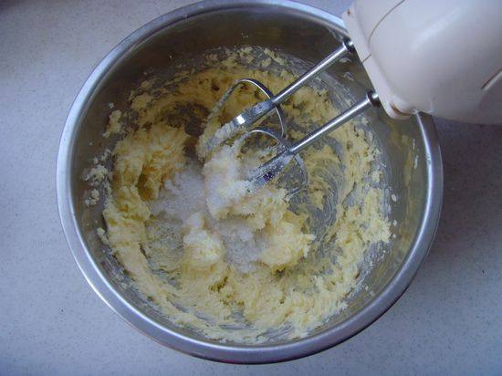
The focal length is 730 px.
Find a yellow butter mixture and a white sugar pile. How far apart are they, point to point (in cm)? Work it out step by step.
Yellow butter mixture: at (236, 224), depth ~ 48.1 cm
White sugar pile: at (198, 201), depth ~ 48.1 cm
Gap in the image plane ~ 2.9 cm
Depth gap = 48.1 - 48.1 = 0.0 cm
Distance = sqrt(gap in the image plane**2 + depth gap**2) = sqrt(2.9**2 + 0.0**2) = 2.9 cm
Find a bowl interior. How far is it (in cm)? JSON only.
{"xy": [285, 41], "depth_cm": 44.5}
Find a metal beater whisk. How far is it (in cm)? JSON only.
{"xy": [275, 104], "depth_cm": 44.3}
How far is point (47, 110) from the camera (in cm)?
47.8
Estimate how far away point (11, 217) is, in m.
0.471
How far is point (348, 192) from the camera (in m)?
0.468
